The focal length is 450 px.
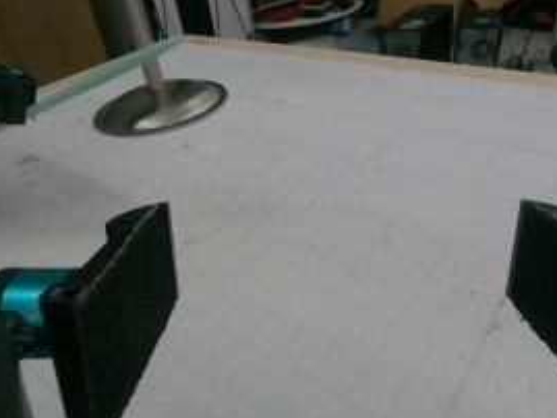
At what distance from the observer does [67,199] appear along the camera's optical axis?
14.45 inches

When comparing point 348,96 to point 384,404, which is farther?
point 348,96

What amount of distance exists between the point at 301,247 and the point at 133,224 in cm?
19.8

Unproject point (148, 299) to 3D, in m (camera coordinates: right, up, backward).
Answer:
(-0.025, -0.018, -0.089)

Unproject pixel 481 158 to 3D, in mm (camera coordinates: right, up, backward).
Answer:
(155, 39, -338)

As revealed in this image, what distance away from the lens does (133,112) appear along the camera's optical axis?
0.489 meters

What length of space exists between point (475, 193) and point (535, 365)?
13.6 cm

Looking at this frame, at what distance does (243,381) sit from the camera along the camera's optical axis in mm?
209

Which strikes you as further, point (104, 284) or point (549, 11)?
point (549, 11)

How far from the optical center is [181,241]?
0.303 meters

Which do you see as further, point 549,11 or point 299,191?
point 549,11

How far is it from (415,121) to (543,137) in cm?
10.4

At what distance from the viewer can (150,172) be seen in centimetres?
38.5

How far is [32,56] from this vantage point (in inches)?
68.78

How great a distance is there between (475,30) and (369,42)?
1287 mm

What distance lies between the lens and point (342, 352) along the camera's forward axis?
0.215 m

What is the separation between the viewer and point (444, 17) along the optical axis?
180.5 cm

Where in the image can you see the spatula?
[102,73]
